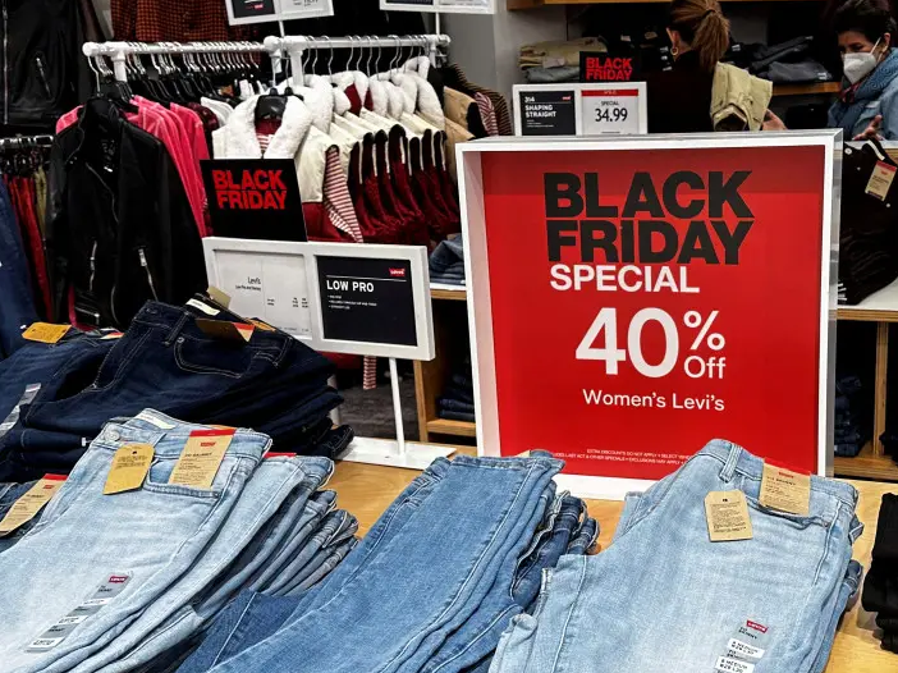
- Camera distance of the price sign on stand at (653,297)? Round it. Reply in plain English.
- That's 1.9 meters.
- depth from camera for the clothing rack at (267,47)
Round it. Reply in plain English.
- Depth: 3.6 meters.
- what is distance between the price sign on stand at (653,297) and the clothing rack at (267,47)
Round it. Reply in plain English.
- Best guess: 2.1 meters.
- Is the spot at pixel (786,262) less than 0.92 meters from the camera?
- no
